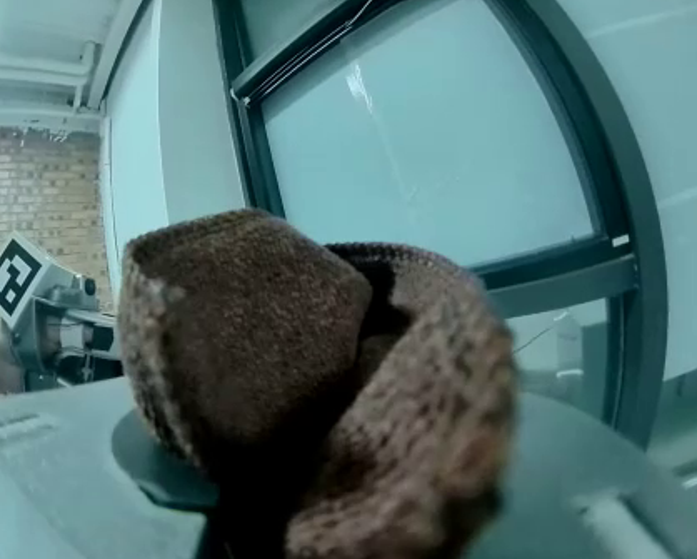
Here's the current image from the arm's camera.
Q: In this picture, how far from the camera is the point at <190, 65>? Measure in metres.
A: About 0.609 m.
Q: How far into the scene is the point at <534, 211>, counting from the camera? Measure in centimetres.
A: About 49.3 cm.
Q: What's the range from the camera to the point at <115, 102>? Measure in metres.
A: About 0.939 m.
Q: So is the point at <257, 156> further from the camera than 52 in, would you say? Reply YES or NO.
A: NO.
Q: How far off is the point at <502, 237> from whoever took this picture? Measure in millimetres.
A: About 539 mm.
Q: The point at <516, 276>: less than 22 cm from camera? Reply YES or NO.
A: NO.
